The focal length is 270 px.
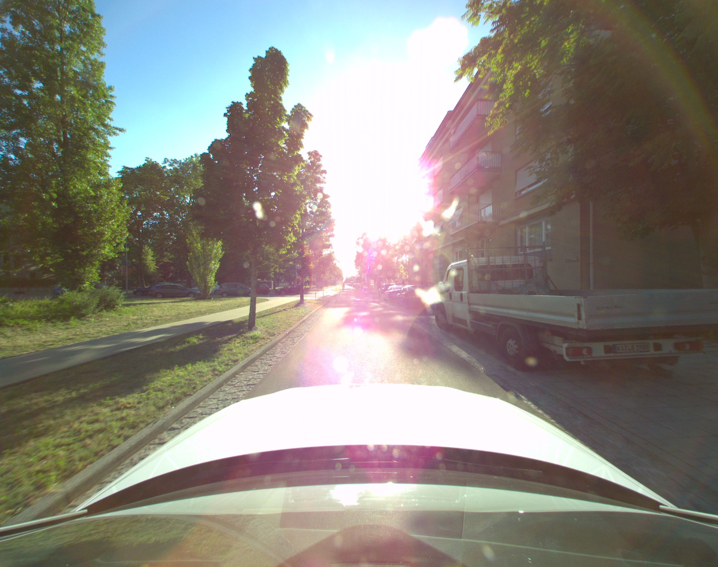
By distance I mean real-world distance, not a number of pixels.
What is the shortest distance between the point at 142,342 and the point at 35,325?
4.27 metres

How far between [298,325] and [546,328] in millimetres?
7666

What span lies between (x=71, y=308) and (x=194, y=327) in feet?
15.8

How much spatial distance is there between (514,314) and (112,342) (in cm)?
881

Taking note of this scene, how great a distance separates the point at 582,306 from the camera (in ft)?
11.0

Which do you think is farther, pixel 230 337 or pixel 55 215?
pixel 55 215

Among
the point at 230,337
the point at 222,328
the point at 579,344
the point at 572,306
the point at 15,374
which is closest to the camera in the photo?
the point at 572,306

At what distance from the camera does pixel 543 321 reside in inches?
158

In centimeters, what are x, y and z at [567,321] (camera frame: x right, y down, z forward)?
(270, 52, 356)

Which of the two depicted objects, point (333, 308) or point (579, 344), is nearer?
point (579, 344)

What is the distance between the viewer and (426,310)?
14.6 m

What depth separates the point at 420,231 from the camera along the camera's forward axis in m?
30.4

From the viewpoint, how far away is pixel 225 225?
7017 mm

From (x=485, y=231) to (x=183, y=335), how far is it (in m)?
15.9

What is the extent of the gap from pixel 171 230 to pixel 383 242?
3581 cm

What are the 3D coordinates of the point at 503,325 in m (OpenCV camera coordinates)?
(2.82, 0.87, 5.44)

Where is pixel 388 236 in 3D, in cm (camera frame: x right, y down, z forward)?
(528, -987, 5874)

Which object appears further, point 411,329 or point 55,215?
point 55,215

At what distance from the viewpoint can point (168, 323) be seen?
9742mm

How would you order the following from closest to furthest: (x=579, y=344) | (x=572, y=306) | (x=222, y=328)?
(x=572, y=306) → (x=579, y=344) → (x=222, y=328)

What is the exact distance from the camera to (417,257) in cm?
3138

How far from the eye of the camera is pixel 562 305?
143 inches

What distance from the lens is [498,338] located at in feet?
17.9
